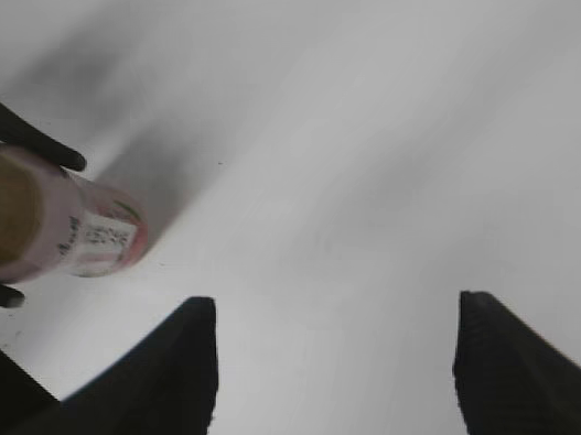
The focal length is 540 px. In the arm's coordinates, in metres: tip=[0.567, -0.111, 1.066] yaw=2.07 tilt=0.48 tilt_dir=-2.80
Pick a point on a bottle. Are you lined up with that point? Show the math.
Bottle: at (53, 220)
Going straight down, the gripper lands at: (299, 274)
Gap right in the picture ≈ -0.111 m
Gap up in the picture ≈ 0.032 m
Picture right, in the arm's axes = (cos(yaw), sin(yaw)) = (cos(2.07), sin(2.07)) = (-0.479, 0.878)
Picture up, in the arm's axes = (-sin(yaw), cos(yaw)) = (-0.878, -0.479)
Move = gap right · picture right + gap up · picture up = -0.111 · (-0.479, 0.878) + 0.032 · (-0.878, -0.479) = (0.025, -0.113) m
New position = tip + move = (0.567, -0.111) + (0.025, -0.113) = (0.592, -0.224) m
Length of the move = √(0.025² + (-0.113)²) = 0.116 m
Lined up (within 0.02 m)? 0.116 ≥ 0.02, so no
